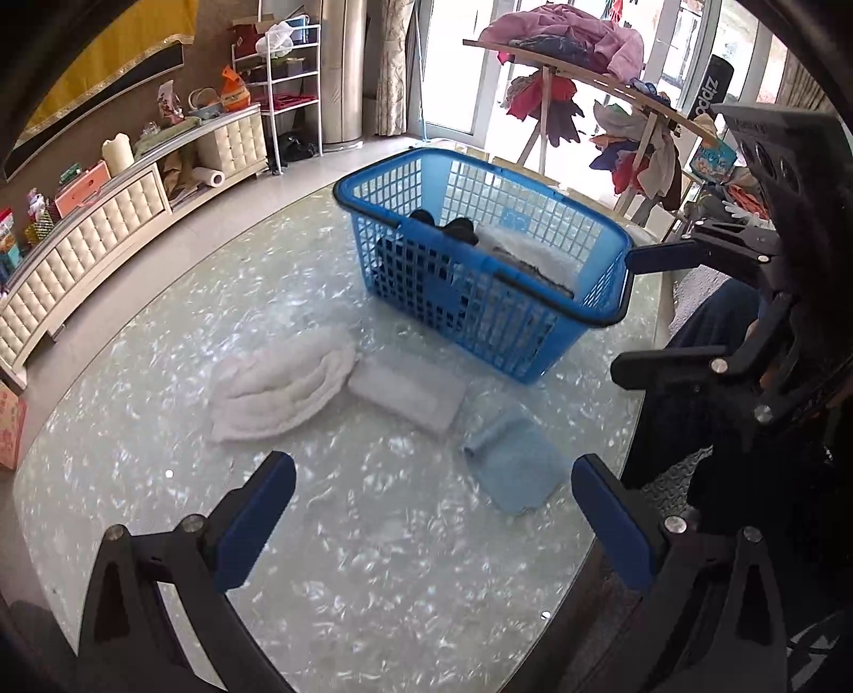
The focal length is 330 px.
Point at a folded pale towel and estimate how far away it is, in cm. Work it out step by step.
Pixel: (411, 392)
Opposite edges: (358, 360), (459, 410)
Size in the image = √((459 - 358)² + (410 - 360)²) = 113 px
Real size ≈ 9.5 cm
Distance from the camera = focal length · real size / size in the image = 330 · 9.5 / 113 = 27.7 cm
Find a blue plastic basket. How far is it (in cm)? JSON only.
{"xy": [602, 320], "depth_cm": 18.2}
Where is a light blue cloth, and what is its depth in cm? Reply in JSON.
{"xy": [514, 461], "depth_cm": 24.2}
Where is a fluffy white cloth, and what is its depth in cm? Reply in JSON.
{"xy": [282, 389], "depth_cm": 25.5}
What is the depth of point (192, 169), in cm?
103.8
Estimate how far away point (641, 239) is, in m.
0.478
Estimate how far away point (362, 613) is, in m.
0.168
